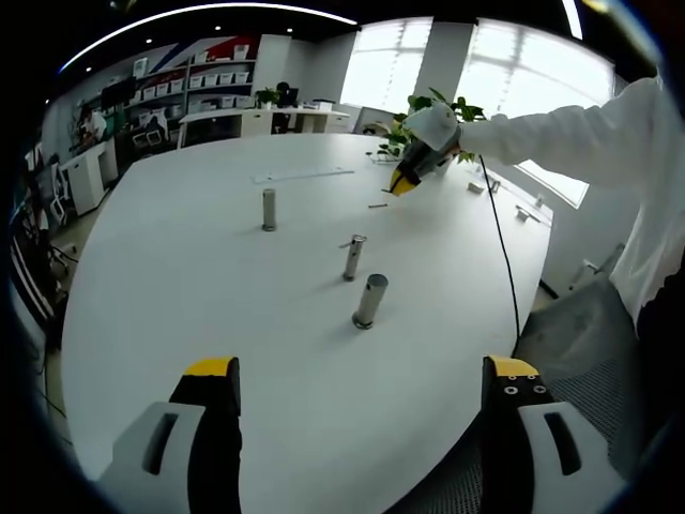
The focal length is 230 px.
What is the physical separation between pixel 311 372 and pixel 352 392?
4.2 cm

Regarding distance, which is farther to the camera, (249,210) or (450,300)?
(249,210)

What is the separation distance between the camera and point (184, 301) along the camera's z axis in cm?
20.5

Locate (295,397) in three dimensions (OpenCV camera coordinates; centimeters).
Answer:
(-5.4, 12.0, 16.7)

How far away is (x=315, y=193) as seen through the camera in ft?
1.54

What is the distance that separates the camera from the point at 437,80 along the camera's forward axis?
201.5 cm

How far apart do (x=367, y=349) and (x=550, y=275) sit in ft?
8.14

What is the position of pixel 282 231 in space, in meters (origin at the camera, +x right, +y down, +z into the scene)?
(-0.119, -0.046, 0.342)

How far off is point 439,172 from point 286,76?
5143mm

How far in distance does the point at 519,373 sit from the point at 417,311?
197 mm

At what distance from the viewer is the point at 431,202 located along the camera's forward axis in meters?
0.57

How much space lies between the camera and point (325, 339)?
22.0cm

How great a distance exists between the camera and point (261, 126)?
7.413ft

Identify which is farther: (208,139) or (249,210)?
(208,139)

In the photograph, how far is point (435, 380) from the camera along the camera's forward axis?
0.20 metres

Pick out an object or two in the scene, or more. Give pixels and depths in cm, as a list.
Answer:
- pins [369, 300]: 21.6 cm

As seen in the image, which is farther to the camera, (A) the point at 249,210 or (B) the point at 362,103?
(B) the point at 362,103

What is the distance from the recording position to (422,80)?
2161 mm
